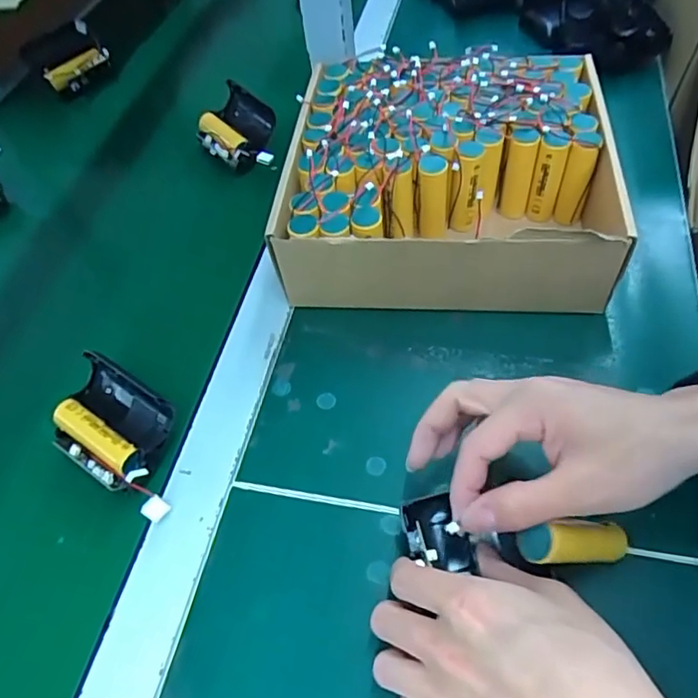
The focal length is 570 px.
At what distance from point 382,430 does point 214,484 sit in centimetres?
11.4

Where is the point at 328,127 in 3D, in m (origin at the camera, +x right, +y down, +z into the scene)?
(-0.016, -0.174, 0.449)

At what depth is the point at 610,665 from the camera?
8.27 inches

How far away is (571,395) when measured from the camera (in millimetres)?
263

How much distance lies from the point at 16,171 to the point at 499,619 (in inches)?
29.83

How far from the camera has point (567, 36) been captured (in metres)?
0.597

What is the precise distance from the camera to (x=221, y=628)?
0.310 metres

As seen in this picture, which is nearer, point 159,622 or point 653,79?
point 159,622

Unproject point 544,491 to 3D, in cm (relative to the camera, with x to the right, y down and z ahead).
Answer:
(8.9, 6.5, 25.4)

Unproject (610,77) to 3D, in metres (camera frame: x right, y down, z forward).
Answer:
(0.260, -0.270, 0.567)

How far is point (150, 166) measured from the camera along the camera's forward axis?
3.275ft

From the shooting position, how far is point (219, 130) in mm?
567

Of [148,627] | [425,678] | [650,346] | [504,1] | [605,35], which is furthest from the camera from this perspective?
[504,1]

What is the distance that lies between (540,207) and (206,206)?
2.318ft

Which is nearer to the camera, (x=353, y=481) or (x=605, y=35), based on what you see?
(x=353, y=481)

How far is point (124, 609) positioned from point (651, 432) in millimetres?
294

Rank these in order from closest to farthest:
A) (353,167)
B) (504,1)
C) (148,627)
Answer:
(148,627) → (353,167) → (504,1)

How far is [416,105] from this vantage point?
45.2cm

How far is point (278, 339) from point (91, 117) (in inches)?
19.74

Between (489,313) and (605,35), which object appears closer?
(489,313)

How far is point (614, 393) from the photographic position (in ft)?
0.880

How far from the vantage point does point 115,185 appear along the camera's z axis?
94.2 centimetres

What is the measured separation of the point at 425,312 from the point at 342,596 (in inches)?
8.24
